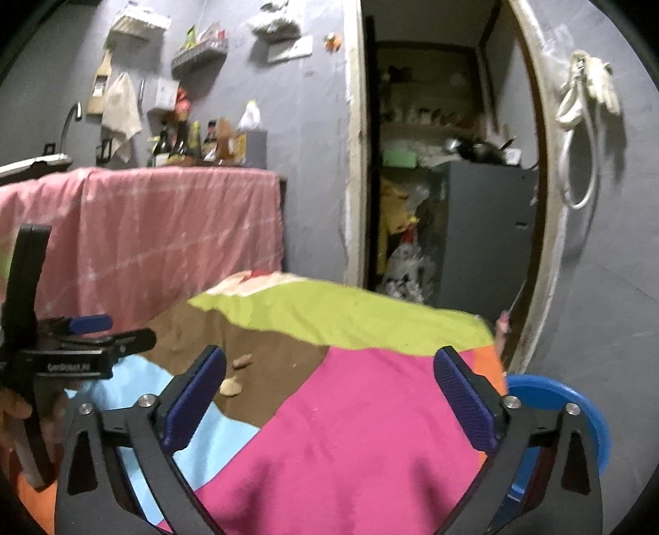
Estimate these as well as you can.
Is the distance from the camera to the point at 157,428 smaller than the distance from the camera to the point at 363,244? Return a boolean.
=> True
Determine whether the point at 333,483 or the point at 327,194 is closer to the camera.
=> The point at 333,483
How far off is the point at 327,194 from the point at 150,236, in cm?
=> About 56.6 centimeters
